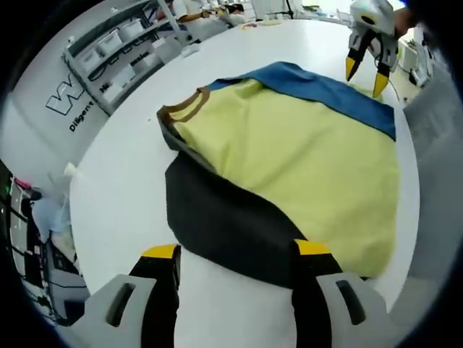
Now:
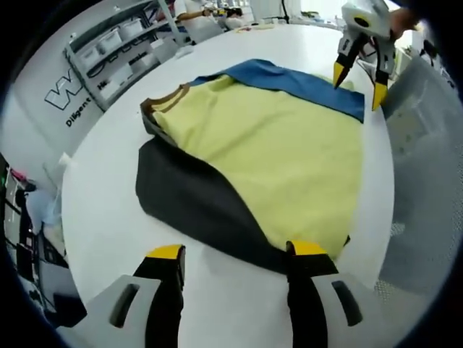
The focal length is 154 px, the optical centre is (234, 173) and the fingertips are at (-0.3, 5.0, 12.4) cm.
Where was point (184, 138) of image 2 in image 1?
[220, 157]
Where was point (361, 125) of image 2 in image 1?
[394, 143]
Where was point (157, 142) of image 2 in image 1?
[187, 164]
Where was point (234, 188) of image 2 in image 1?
[291, 222]
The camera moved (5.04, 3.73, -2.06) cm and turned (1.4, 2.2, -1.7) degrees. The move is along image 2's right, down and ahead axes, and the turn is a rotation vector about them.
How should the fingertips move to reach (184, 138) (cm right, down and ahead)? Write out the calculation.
Same point in image 1: (220, 157)
Lens distortion: too large to triangulate
Depth ≈ 22.2 cm
Right of the camera ≈ -7.6 cm
Down from the camera ≈ -5.3 cm
Offset = (right, down, depth) - fingertips = (-7.6, -5.3, 22.2) - (-0.3, 5.0, 12.4) = (-7.3, -10.3, 9.8) cm
Between the fingers? no
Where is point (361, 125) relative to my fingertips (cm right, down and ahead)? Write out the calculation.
Same point in image 1: (394, 143)
Lens distortion: too large to triangulate
Depth ≈ 16.7 cm
Right of the camera ≈ 19.5 cm
Down from the camera ≈ -7.5 cm
Offset = (right, down, depth) - fingertips = (19.5, -7.5, 16.7) - (-0.3, 5.0, 12.4) = (19.8, -12.5, 4.3) cm
Between the fingers? no
